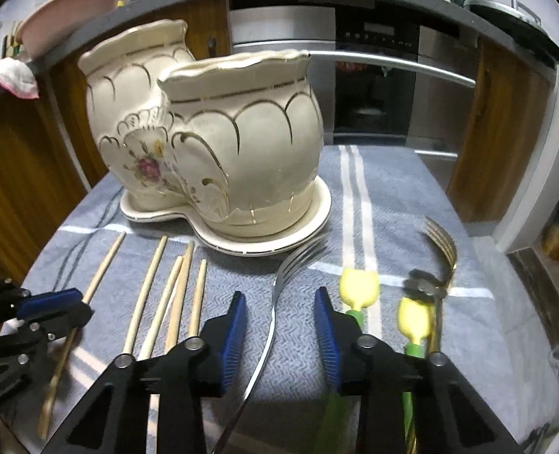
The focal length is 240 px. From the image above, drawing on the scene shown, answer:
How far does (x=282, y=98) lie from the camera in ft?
0.31

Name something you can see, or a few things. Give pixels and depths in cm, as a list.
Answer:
- curved steel fork (281,284): 14.2 cm

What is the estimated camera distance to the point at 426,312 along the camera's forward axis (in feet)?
0.38

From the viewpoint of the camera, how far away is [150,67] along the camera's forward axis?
106 millimetres

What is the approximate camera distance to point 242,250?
0.14 meters

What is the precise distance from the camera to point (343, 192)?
20.1 cm

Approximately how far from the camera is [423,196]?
0.20 meters

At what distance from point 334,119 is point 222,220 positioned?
1.480ft

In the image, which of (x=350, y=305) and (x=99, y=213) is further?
(x=99, y=213)

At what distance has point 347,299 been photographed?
132mm

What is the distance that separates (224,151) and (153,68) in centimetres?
8.1

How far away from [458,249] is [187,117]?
19.8 cm

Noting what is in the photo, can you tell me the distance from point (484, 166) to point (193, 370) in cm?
88.2

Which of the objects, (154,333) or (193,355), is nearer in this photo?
(193,355)

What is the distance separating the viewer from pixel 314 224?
148 millimetres

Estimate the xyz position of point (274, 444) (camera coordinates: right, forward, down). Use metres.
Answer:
(-0.003, 0.078, 0.098)

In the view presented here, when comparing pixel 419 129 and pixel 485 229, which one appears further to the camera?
pixel 485 229

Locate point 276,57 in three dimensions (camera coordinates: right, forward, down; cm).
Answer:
(-0.1, 8.3, -7.0)
